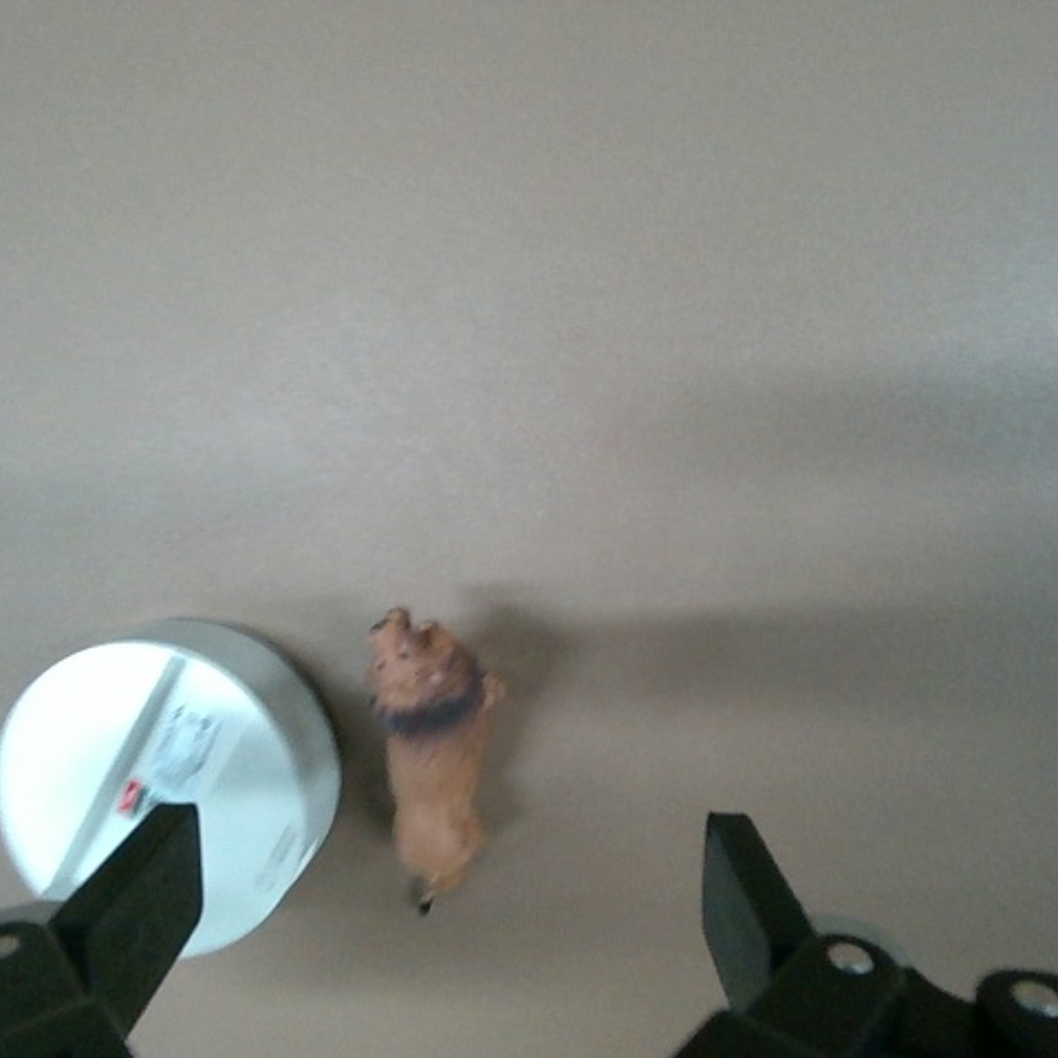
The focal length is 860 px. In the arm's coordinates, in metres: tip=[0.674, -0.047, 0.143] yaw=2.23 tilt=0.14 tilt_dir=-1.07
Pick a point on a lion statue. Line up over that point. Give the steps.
Lion statue: at (428, 761)
Spot straight below the gripper: (536, 683)
Offset right in the picture ≈ -0.024 m
Offset up in the picture ≈ -0.008 m
Picture right, in the arm's axes = (cos(yaw), sin(yaw)) = (cos(2.23), sin(2.23)) = (-0.612, 0.790)
Picture up, in the arm's axes = (-sin(yaw), cos(yaw)) = (-0.790, -0.612)
Move = offset right × picture right + offset up × picture up = -0.024 × (-0.612, 0.790) + (-0.008) × (-0.790, -0.612) = (0.021, -0.014) m
New position = tip + move = (0.674, -0.047) + (0.021, -0.014) = (0.695, -0.061) m
Distance to move = √(0.021² + (-0.014)²) = 0.025 m
Lined up already (within 0.02 m)? 0.025 ≥ 0.02, so no
